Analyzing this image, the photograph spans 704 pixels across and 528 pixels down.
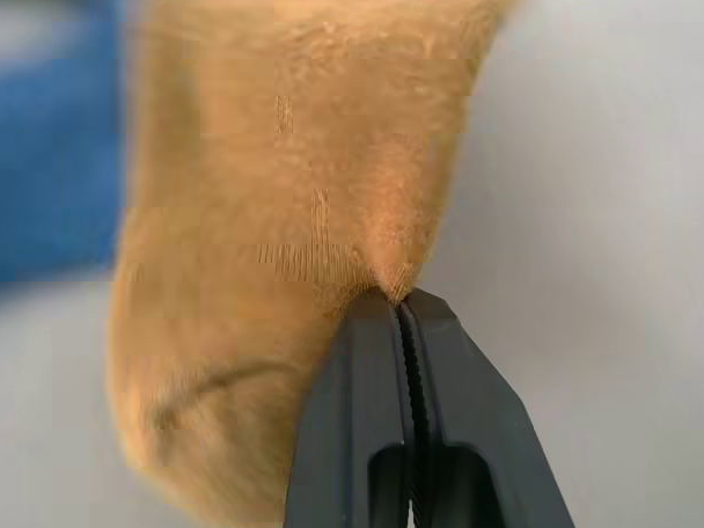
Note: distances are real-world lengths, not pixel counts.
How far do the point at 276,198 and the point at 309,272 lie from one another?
0.018 metres

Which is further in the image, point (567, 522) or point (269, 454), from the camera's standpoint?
point (269, 454)

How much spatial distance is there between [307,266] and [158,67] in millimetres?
67

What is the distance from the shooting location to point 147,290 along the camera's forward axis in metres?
0.098

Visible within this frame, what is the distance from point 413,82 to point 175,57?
0.201 feet

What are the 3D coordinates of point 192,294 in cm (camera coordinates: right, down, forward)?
(-3.3, 0.6, 9.5)

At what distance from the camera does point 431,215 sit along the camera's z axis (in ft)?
0.292

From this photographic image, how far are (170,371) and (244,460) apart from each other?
0.022 metres

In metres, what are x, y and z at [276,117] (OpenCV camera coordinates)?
(-0.016, -0.032, 0.099)

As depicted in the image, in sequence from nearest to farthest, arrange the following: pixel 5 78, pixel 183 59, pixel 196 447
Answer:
pixel 196 447 < pixel 183 59 < pixel 5 78

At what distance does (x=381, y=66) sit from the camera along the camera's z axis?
9.1cm

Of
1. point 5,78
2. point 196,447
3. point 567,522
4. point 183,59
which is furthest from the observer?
point 5,78

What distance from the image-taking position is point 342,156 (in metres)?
0.094

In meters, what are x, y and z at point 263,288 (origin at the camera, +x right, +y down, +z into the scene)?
(-0.018, 0.005, 0.094)

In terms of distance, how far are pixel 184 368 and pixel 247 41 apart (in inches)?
2.85

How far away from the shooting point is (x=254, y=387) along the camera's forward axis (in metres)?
0.084

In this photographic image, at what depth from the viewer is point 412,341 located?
7.2 cm

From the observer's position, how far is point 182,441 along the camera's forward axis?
0.266 ft

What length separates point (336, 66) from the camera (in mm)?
95

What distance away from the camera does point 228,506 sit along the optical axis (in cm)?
8.1
